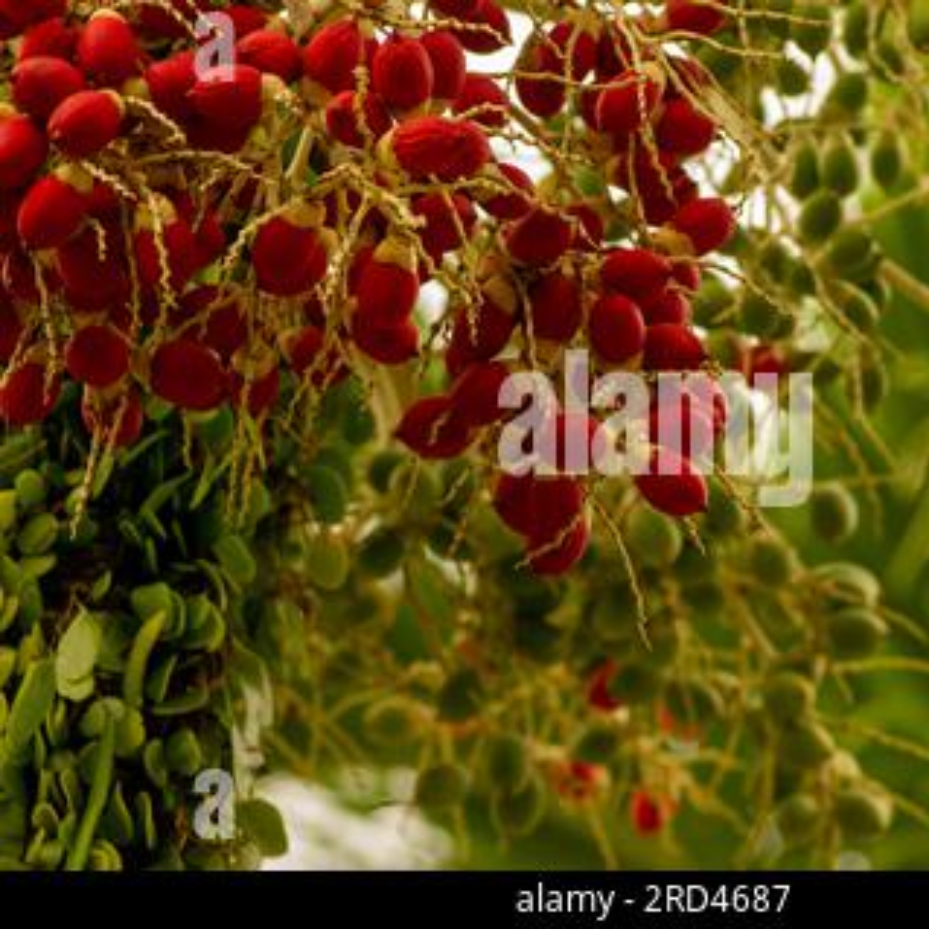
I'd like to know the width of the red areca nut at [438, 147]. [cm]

1.7

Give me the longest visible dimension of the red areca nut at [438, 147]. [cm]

3.0

